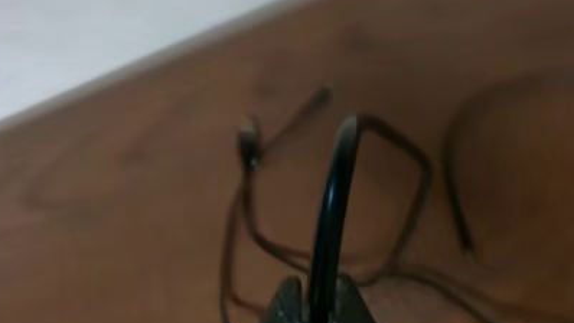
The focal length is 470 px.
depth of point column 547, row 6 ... 36.9cm
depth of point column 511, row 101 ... 34.5cm
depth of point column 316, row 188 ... 36.2cm
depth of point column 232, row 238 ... 36.5cm
